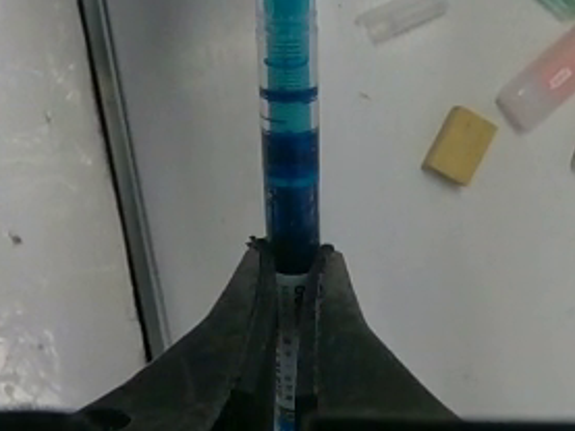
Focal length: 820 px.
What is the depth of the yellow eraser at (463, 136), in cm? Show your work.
Physical span ≈ 3.3 cm
Opposite edges: (444, 177), (475, 114)
Span in pixels = √((475 - 444)² + (177 - 114)²) = 70 px
Distance = focal length × physical span / span in pixels = 820 × 3.3 / 70 = 38.7 cm
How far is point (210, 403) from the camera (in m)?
0.079
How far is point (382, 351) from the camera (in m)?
0.096
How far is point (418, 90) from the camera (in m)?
0.390
